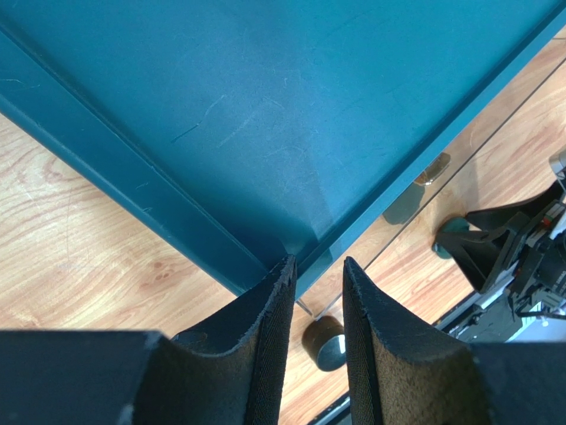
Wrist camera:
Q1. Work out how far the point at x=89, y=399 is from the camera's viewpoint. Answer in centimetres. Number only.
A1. 3.1

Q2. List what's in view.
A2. A teal tray-like object, a clear panel, small dark round items, black gripper fingers, another robot gripper and a wooden tabletop.

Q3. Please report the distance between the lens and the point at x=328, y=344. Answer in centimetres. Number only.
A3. 36.7

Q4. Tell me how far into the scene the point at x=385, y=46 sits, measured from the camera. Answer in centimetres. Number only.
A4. 13.4

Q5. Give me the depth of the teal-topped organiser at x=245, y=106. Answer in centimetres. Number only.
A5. 12.3

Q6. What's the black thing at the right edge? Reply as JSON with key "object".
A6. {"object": "robot gripper"}

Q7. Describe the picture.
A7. A close view from above shows a scuffed teal tray-like surface over a light wooden table, with black gripper fingers in front and some small round items nearby.

